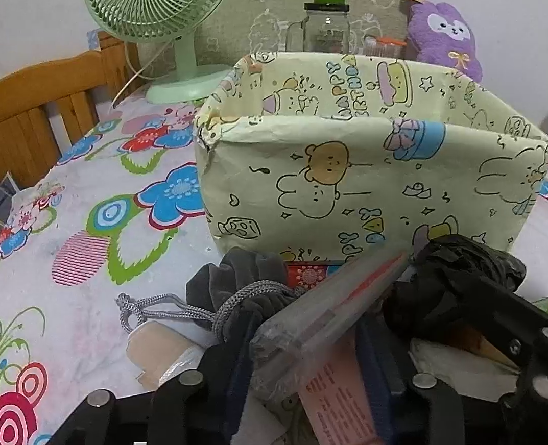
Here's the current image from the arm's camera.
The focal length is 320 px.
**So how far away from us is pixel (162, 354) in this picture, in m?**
0.135 m

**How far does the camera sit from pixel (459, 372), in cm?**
9.9 cm

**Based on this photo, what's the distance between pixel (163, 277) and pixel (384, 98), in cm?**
23.0 cm

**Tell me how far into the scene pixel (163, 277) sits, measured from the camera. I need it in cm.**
19.4 cm

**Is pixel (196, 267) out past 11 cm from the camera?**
Yes

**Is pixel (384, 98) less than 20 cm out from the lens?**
No

